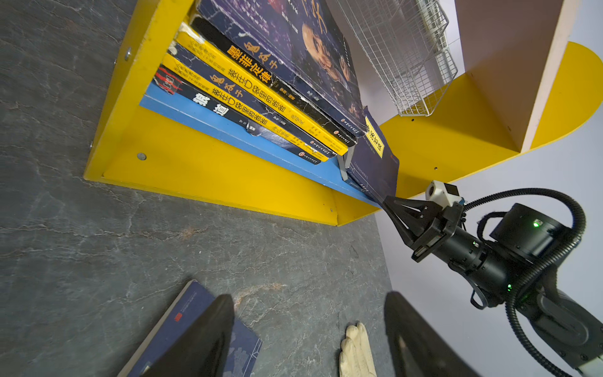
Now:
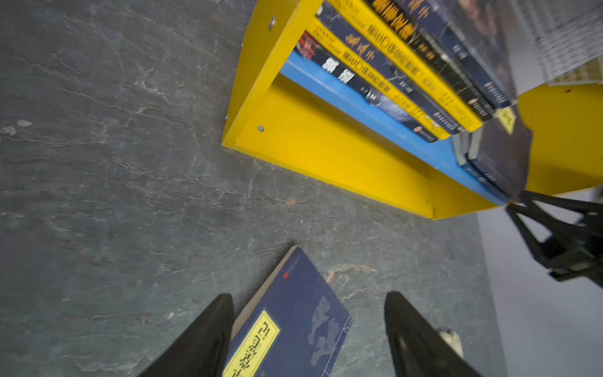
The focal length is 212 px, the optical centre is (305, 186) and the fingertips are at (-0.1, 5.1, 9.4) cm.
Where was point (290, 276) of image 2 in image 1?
[184, 316]
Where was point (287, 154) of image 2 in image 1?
[179, 182]
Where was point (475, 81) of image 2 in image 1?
[333, 117]
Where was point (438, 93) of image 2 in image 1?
[307, 126]
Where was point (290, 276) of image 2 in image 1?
[184, 317]
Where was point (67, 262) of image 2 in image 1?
out of view
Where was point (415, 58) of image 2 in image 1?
[279, 98]
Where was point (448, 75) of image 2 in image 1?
[310, 112]
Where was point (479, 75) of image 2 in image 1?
[335, 113]
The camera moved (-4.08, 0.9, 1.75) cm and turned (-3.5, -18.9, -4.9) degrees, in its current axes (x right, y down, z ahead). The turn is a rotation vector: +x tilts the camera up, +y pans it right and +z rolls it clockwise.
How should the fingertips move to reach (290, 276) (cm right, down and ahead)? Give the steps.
Match in image 1: (184, 316)
Lens distortion: small
Without the rotation = (184, 316) rotated by (3.5, 18.9, 4.9) degrees = (258, 278)
Disparity in x = 258 - 290 = -32 px
Pixels from centre = 258 - 305 = -47 px
Depth = (focal length · move right - pixels from centre · move ahead) / disparity = (212 · (-4.08) - (-47) · 1.75) / (-32) = (-864.96 - (-82.25)) / (-32) = -782.71 / (-32) = 24.5 cm
Right of the camera ≈ -1.7 cm
Down from the camera ≈ 9.8 cm
Offset = (right, down, depth) - fingertips = (-1.7, 9.8, 24.5) - (-0.1, 5.1, 9.4) = (-1.6, 4.7, 15.1) cm
Would closing now pinch that exact spot? no
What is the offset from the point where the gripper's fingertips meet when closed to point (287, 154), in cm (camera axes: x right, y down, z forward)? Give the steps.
Match in image 1: (179, 182)
Lens distortion: small
Without the rotation = (179, 182) rotated by (3.5, 18.9, 4.9) degrees = (261, 163)
Disparity in x = 261 - 287 = -26 px
Pixels from centre = 261 - 305 = -44 px
Depth = (focal length · move right - pixels from centre · move ahead) / disparity = (212 · (-4.08) - (-44) · 1.75) / (-26) = (-864.96 - (-77)) / (-26) = -787.96 / (-26) = 30.3 cm
Right of the camera ≈ -2.5 cm
Down from the camera ≈ -4.2 cm
Offset = (right, down, depth) - fingertips = (-2.5, -4.2, 30.3) - (-0.1, 5.1, 9.4) = (-2.4, -9.3, 20.9) cm
Would closing now pinch that exact spot? no
